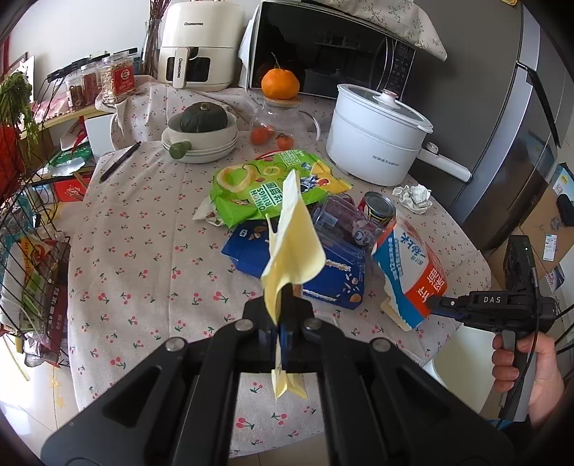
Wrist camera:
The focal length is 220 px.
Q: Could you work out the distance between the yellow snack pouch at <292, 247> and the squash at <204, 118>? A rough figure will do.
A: approximately 38 centimetres
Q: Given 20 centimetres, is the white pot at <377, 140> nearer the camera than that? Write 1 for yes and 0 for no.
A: 0
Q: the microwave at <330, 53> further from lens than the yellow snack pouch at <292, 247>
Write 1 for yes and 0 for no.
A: 1
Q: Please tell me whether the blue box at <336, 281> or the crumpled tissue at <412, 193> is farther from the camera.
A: the crumpled tissue
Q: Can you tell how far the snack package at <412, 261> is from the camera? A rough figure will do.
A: approximately 21 centimetres
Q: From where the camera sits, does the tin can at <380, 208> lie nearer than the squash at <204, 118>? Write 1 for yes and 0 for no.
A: 1
